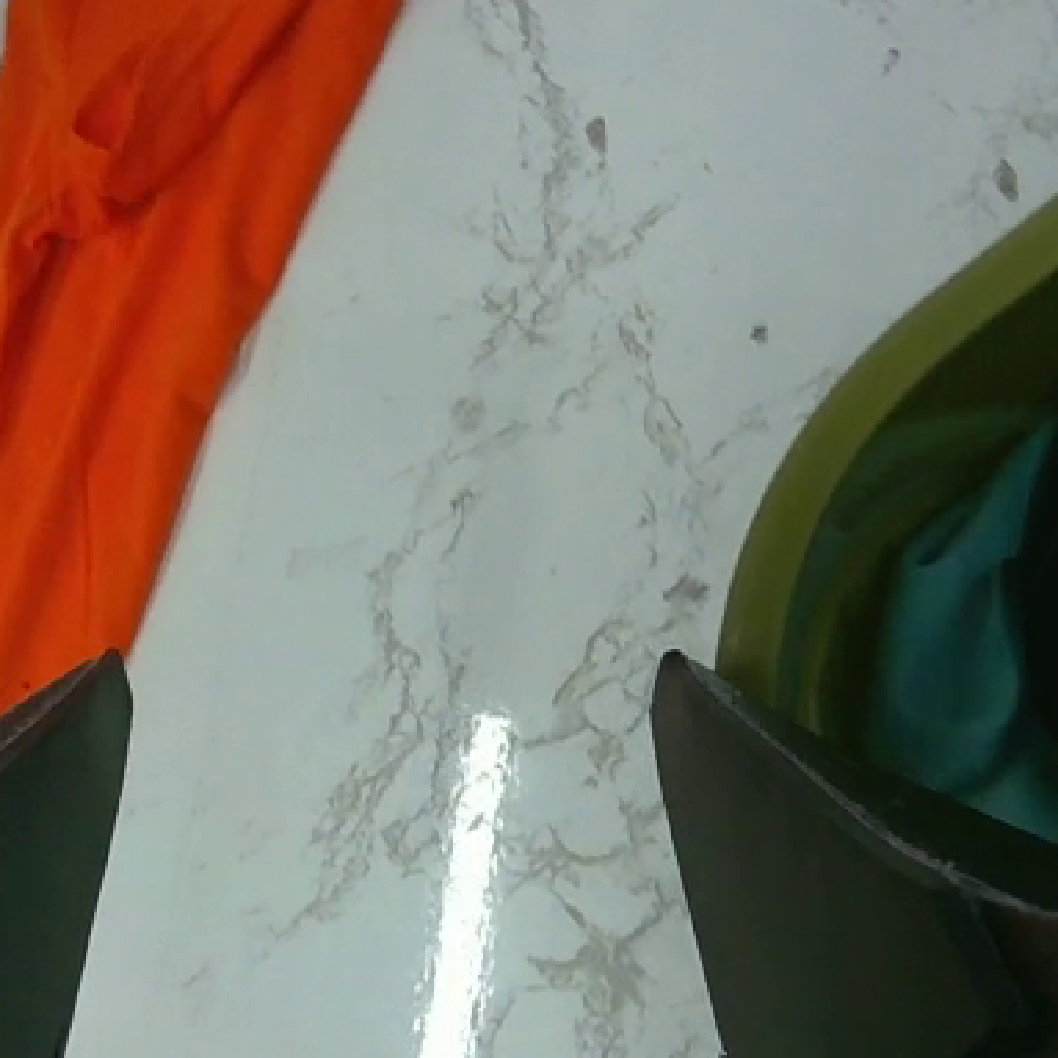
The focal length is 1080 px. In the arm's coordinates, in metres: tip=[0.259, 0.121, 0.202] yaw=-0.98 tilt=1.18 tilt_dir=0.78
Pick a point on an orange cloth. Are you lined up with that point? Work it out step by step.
Orange cloth: pixel (200, 15)
Spot straight below the gripper: (664, 764)
Gap right in the picture ≈ -0.154 m
Gap up in the picture ≈ 0.297 m
Picture right, in the arm's axes = (cos(yaw), sin(yaw)) = (cos(-0.98), sin(-0.98)) = (0.557, -0.830)
Picture up, in the arm's axes = (-sin(yaw), cos(yaw)) = (0.830, 0.557)
Move = gap right × picture right + gap up × picture up = -0.154 × (0.557, -0.830) + 0.297 × (0.830, 0.557) = (0.161, 0.293) m
Target = tip + move = (0.259, 0.121) + (0.161, 0.293) = (0.420, 0.414) m
Length of the move = √(0.161² + 0.293²) = 0.334 m
Lined up (within 0.02 m)? 0.334 ≥ 0.02, so no
